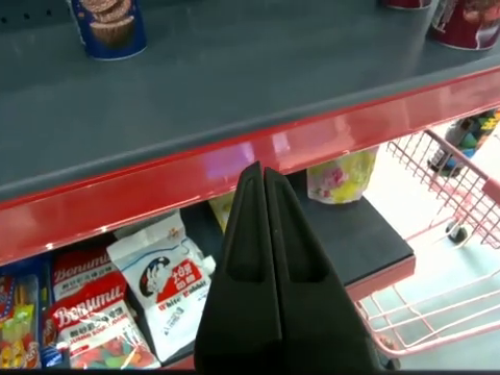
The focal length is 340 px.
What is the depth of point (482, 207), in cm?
59.3
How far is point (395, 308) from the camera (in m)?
1.050
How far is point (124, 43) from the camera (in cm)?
34.6
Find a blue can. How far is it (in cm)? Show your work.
Pixel: (108, 19)
Edges: (78, 30), (144, 30)
Size in the image = 144 − 78 = 66 px
Real size ≈ 6.5 cm
Distance from the camera = focal length × real size ÷ size in the image = 340 × 6.5 ÷ 66 = 33.5 cm
